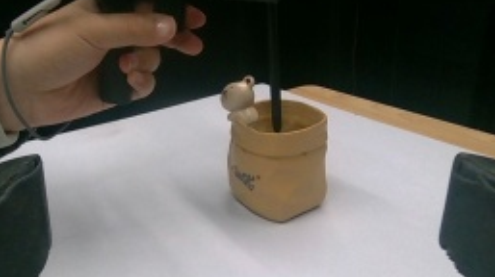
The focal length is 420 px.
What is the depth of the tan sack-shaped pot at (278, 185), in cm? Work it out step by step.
Actual span ≈ 7.6 cm
Edge pixels: (228, 160), (324, 160)
Span in pixels = 324 - 228 = 96 px
Depth = focal length · actual span / span in pixels = 420 · 7.6 / 96 = 33.2 cm
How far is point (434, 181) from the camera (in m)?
0.37
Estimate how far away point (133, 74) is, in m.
0.30
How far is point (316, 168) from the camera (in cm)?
32.0
